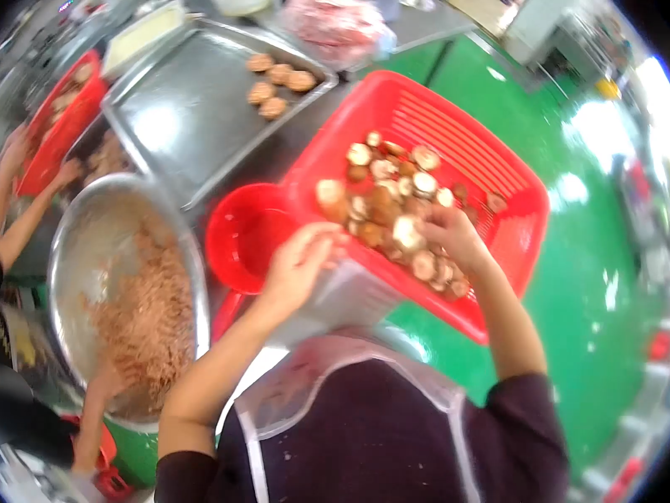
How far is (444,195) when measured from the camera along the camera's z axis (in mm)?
519

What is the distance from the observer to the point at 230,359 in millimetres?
251

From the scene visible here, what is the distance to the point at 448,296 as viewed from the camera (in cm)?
48.2

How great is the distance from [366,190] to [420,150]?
0.584 feet

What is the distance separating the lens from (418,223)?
34.8 centimetres

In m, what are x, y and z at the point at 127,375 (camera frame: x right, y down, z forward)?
(-0.430, 0.257, 0.357)

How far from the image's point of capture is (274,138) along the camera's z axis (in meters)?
0.531

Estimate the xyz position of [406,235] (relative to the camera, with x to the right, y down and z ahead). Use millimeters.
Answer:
(100, -22, 351)

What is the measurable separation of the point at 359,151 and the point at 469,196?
293 millimetres

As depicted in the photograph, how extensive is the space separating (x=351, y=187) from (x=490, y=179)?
1.133ft

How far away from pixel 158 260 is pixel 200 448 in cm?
44.1

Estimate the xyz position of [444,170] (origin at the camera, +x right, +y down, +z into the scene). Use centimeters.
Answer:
(26.2, -19.4, 55.1)

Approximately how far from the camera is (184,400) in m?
0.223

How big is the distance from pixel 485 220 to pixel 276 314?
1.803ft

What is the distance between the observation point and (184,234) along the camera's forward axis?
342 millimetres

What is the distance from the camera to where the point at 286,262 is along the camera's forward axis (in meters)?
0.277

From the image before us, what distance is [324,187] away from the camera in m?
0.456

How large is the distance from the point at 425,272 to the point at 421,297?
0.331 ft
